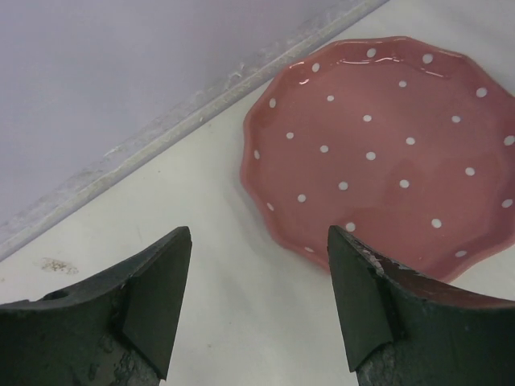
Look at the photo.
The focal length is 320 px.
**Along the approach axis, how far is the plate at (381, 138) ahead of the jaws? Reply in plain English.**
Counting only the direction the gripper points, the plate is ahead of the jaw tips by 9.9cm.

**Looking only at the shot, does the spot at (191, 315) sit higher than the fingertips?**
No.

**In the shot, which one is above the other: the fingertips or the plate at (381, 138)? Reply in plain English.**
In the shot, the plate at (381, 138) is above the fingertips.

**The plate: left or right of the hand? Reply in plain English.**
With the gripper as reference, the plate sits to the right.

